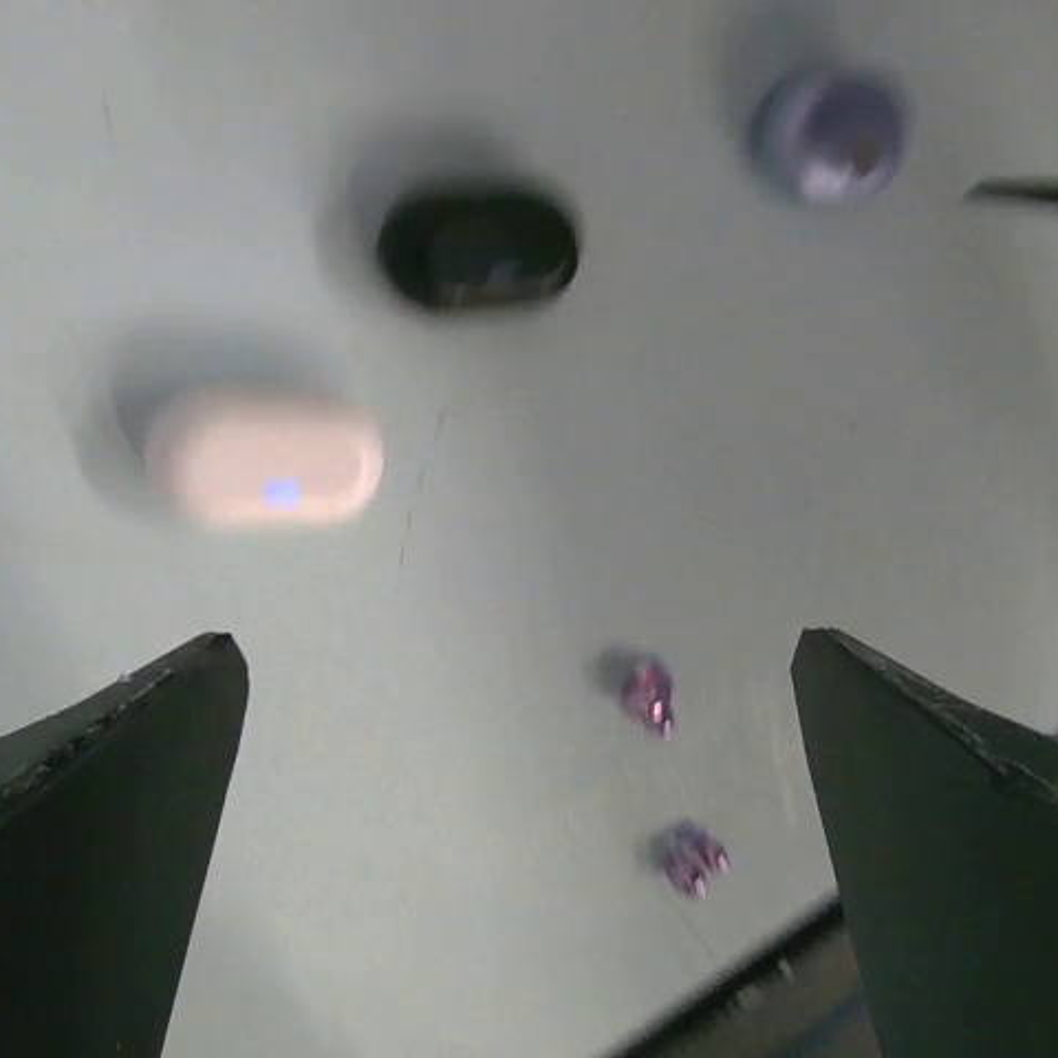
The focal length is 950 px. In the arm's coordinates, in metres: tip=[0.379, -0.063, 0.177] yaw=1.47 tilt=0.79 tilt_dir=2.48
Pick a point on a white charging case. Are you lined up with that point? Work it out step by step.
White charging case: pixel (265, 461)
Where the gripper would land, going straight down: (289, 499)
Gap right in the picture: about -0.006 m
Gap up in the picture: about 0.011 m
Picture right, in the arm's axes = (cos(yaw), sin(yaw)) = (cos(1.47), sin(1.47)) = (0.101, 0.995)
Picture up, in the arm's axes = (-sin(yaw), cos(yaw)) = (-0.995, 0.101)
Move = gap right * picture right + gap up * picture up = -0.006 * (0.101, 0.995) + 0.011 * (-0.995, 0.101) = (-0.012, -0.005) m
Target = tip + move = (0.379, -0.063) + (-0.012, -0.005) = (0.367, -0.068) m
Length of the move = sqrt((-0.012)^2 + (-0.005)^2) = 0.013 m
Lined up (within 0.02 m)? 0.013 < 0.02, so yes
